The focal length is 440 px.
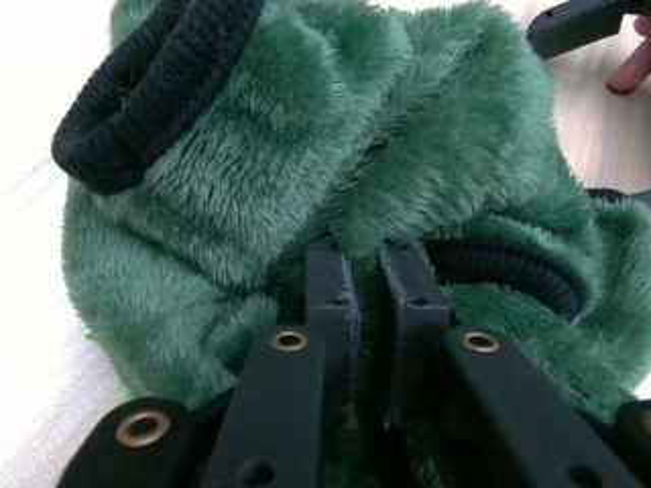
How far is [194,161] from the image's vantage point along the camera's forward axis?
0.307ft

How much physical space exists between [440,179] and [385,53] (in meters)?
0.033

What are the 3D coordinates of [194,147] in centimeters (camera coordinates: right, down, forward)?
(-2.8, -2.0, 9.3)

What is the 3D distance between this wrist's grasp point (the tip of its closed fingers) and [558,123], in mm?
148

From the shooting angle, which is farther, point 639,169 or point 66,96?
point 639,169

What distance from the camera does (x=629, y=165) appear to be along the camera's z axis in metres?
0.209

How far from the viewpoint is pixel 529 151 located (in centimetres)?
10.6

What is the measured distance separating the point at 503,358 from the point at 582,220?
48mm

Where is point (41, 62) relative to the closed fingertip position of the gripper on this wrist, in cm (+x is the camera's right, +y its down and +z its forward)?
(-9.3, -6.2, 1.7)

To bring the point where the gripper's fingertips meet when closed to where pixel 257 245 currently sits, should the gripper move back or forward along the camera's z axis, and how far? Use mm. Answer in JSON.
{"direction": "back", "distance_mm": 28}

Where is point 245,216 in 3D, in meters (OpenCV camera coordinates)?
(-0.018, -0.006, 0.100)

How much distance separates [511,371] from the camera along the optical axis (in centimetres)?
6.5

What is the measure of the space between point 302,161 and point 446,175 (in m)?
0.033

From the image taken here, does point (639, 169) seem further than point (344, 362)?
Yes

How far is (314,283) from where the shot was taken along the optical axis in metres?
0.086

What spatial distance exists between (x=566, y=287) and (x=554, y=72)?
168mm

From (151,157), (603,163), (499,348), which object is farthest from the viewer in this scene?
(603,163)

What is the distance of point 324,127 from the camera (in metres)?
0.099

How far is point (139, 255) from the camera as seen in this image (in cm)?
8.2

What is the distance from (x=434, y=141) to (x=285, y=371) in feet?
0.224

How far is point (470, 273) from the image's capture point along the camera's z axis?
9.5 cm

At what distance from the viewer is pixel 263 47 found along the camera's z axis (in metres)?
0.094

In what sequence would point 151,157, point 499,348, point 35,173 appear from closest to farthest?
point 499,348
point 151,157
point 35,173

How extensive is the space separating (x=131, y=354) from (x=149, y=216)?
0.083 feet

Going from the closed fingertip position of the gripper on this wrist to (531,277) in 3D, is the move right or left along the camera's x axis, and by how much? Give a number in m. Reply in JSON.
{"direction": "right", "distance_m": 0.035}

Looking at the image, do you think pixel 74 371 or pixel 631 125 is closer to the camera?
pixel 74 371

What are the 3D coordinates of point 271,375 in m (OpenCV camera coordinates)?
(-0.008, 0.019, 0.064)
